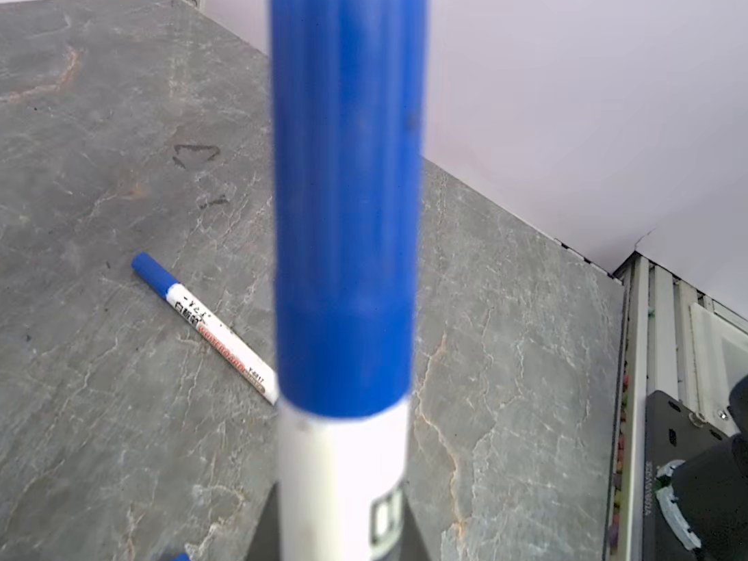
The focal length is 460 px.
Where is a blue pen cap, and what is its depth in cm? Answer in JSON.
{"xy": [345, 21], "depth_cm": 3.3}
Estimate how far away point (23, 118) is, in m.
0.386
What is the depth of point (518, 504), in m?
0.289
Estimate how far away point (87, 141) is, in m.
0.392
